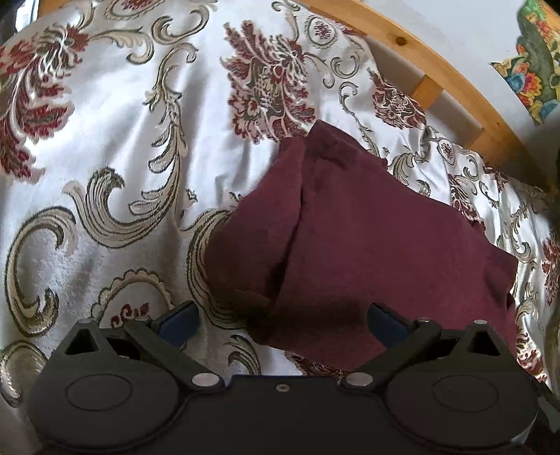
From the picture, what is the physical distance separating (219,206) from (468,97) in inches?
21.58

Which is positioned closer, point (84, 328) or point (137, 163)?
point (84, 328)

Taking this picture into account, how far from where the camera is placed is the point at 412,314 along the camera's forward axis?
214mm

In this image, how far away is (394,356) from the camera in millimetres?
70

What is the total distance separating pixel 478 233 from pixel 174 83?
1.415 ft

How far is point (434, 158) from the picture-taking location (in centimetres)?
36.3

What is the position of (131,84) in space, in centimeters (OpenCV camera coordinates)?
(-11.9, -12.4, 15.2)

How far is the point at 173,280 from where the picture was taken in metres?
0.16

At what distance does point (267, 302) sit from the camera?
0.526ft

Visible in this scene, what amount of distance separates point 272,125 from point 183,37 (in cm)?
13.6

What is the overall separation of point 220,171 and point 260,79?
0.425ft

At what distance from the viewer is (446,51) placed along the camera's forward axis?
368mm

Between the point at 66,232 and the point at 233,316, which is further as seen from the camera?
the point at 233,316

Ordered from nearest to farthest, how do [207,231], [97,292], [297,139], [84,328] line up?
[84,328] → [97,292] → [207,231] → [297,139]

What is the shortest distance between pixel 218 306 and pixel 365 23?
519 mm

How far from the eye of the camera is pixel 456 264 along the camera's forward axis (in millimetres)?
285

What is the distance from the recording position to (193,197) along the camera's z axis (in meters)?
0.18

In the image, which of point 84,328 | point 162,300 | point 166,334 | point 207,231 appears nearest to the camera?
point 84,328

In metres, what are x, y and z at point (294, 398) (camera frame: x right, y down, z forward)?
(0.003, 0.037, 0.054)

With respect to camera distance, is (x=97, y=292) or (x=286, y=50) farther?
(x=286, y=50)

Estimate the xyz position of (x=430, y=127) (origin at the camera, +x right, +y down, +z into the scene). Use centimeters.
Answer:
(29.7, -23.0, 42.9)

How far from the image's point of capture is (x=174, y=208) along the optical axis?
0.17m

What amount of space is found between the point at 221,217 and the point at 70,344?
147 millimetres
